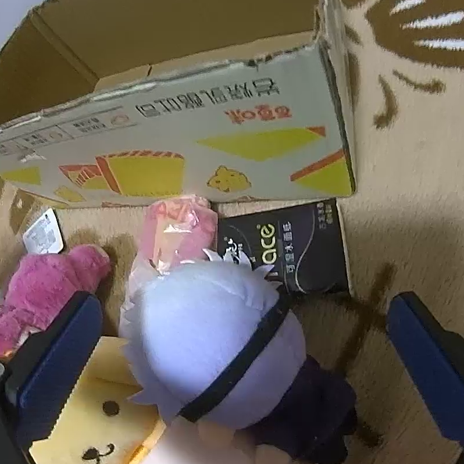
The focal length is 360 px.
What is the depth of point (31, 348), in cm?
7.3
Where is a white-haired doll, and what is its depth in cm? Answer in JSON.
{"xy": [223, 349], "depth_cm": 11.0}
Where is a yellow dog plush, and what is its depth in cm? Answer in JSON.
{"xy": [95, 448], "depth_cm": 10.6}
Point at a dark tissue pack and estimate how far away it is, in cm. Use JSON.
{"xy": [293, 256], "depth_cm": 16.5}
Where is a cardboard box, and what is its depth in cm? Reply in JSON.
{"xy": [188, 110], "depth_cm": 13.4}
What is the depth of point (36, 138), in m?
0.160
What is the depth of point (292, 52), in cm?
10.3
